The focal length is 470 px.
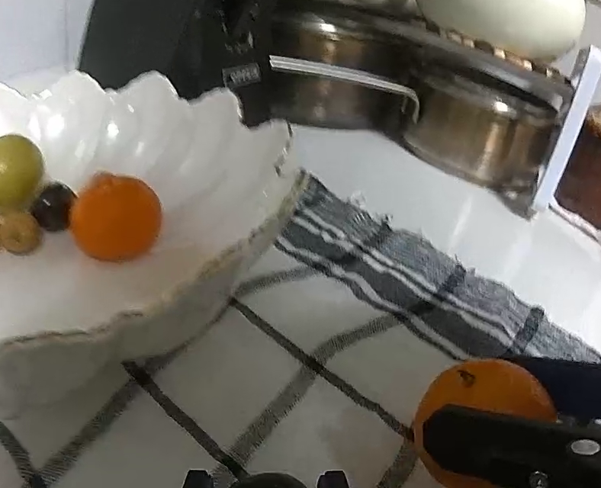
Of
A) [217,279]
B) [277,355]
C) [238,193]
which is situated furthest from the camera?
[238,193]

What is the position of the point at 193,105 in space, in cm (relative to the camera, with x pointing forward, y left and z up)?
(28.2, 6.4, 9.0)

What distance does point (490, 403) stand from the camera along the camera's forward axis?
0.122 metres

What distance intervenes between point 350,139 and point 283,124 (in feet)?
0.773

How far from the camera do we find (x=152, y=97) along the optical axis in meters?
0.292

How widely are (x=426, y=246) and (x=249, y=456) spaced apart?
7.31 inches

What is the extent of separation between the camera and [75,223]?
0.674ft

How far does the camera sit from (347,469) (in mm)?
154

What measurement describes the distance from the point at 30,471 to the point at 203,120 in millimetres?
214

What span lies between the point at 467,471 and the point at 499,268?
0.220 m

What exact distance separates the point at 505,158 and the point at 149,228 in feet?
1.117

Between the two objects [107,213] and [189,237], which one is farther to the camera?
[189,237]

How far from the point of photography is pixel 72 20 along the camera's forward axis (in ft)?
1.219

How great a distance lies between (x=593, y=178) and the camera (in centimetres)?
39.9

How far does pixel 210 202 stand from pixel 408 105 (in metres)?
0.276

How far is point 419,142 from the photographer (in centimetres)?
44.5

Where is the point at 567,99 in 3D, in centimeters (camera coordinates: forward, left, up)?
(33.1, -21.6, 13.2)

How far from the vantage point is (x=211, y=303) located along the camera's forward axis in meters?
0.152

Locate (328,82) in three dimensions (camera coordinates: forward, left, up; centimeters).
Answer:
(43.5, -2.8, 15.7)

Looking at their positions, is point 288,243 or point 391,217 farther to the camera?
point 391,217

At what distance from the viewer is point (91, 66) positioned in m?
0.339

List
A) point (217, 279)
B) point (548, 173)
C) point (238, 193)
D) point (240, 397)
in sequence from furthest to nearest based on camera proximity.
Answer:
1. point (548, 173)
2. point (238, 193)
3. point (240, 397)
4. point (217, 279)

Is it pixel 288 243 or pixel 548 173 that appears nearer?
pixel 288 243
